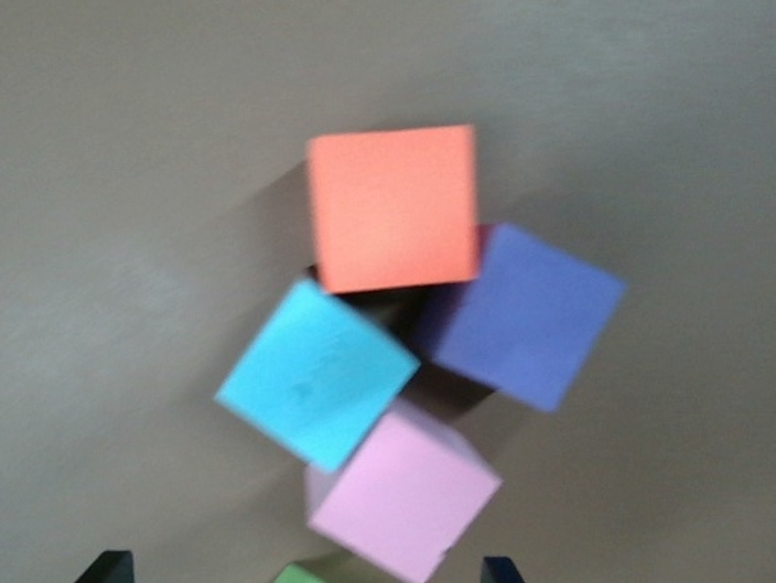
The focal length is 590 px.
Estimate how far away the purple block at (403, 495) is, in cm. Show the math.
Real size ~ 6.1 cm
Edges: (353, 456), (459, 538)
Apparent size = sqrt((459 - 353)**2 + (538 - 456)**2) = 134 px
Distance from the camera = focal length * real size / apparent size = 590 * 6.1 / 134 = 26.9 cm
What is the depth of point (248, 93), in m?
0.273
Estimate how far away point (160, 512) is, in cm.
31.5
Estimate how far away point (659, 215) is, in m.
0.296
